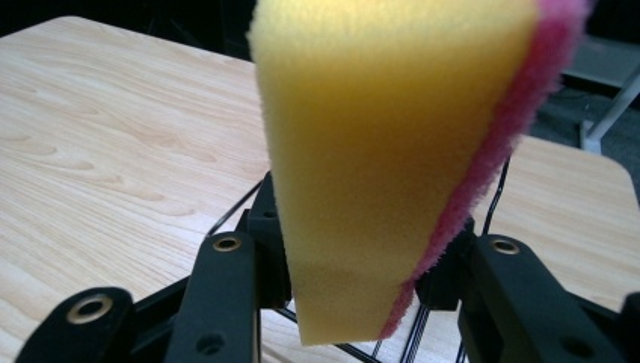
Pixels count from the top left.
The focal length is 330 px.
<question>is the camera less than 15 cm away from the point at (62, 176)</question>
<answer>no</answer>
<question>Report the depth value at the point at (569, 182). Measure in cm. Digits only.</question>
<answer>30.1</answer>
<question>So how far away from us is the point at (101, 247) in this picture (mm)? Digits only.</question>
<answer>244</answer>
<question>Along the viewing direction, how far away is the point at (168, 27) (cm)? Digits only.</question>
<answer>142.1</answer>
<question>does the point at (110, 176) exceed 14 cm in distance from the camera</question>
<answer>yes</answer>
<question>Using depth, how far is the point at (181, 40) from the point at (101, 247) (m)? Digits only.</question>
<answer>1.490</answer>
